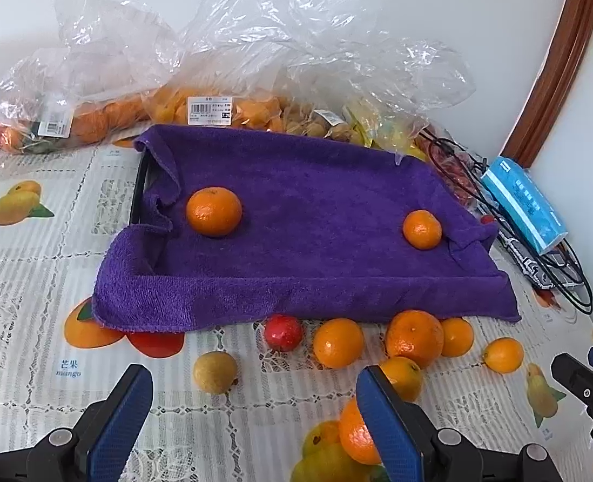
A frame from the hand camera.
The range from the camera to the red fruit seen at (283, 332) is 0.20 m.
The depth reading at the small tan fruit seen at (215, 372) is 0.17 m.
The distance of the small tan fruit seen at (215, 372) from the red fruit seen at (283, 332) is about 0.05 m.
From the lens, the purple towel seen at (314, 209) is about 0.32 m away.
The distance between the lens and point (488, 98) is 0.56 m.
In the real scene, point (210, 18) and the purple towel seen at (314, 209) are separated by 0.21 m, point to point.
